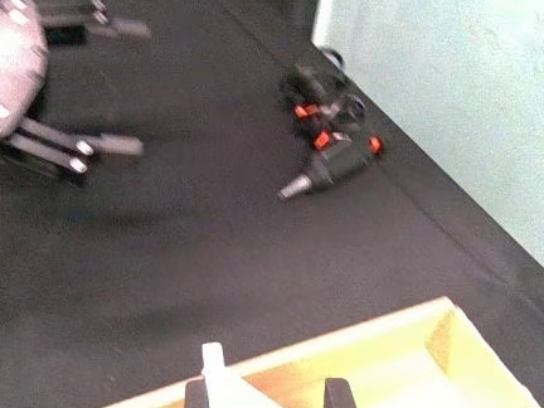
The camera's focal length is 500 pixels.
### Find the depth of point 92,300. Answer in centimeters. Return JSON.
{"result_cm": 27.9}

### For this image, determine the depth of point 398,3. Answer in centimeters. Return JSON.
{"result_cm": 83.6}

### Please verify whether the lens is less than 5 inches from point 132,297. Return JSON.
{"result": false}

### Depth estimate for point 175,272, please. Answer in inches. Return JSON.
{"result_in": 12.1}

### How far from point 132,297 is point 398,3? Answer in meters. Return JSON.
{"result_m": 0.727}

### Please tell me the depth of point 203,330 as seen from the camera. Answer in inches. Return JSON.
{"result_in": 11.1}

